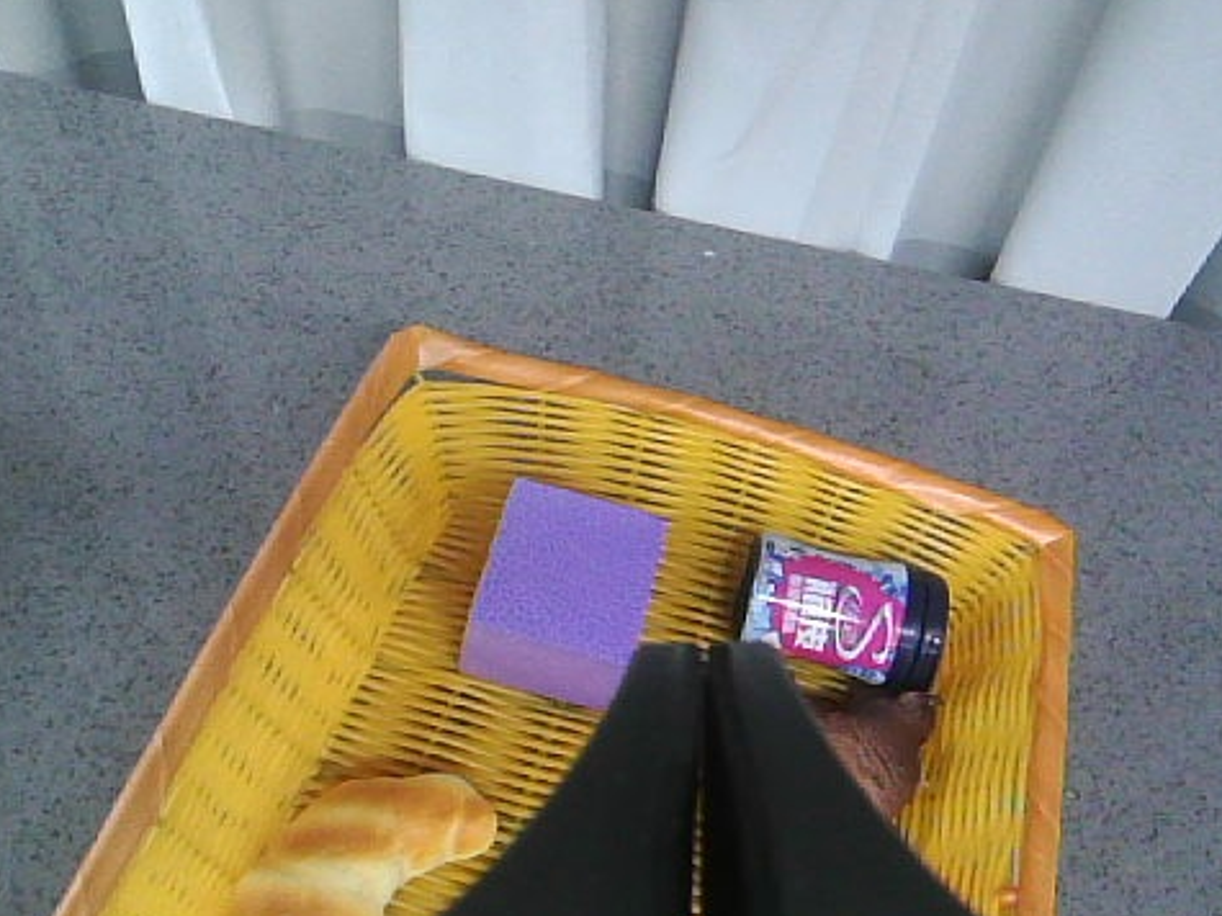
In real life, the jar is about 8.0 cm long.
The z-distance from the camera to the purple block is 45.2 cm.
The span of the jar from edge to edge is 4.3 cm.
